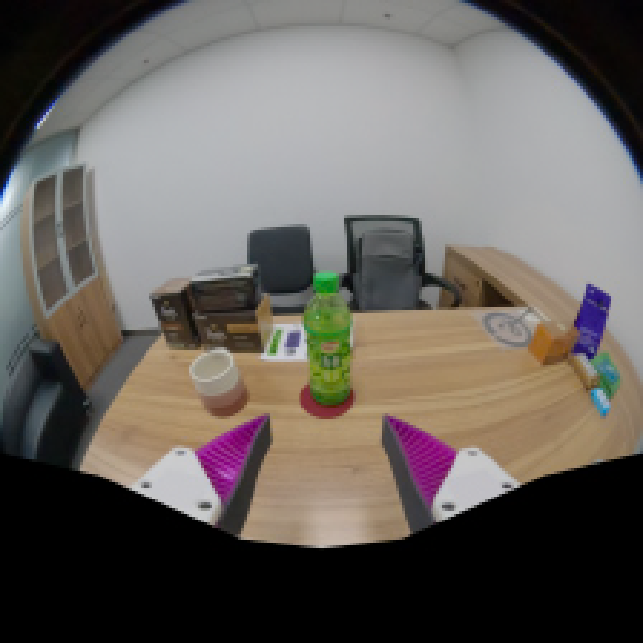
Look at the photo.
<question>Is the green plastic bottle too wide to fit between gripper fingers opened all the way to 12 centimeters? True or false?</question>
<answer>False.</answer>
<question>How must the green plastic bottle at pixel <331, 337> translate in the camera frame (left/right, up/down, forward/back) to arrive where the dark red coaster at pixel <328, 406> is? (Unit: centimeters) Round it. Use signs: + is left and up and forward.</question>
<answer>+0, -11, +6</answer>
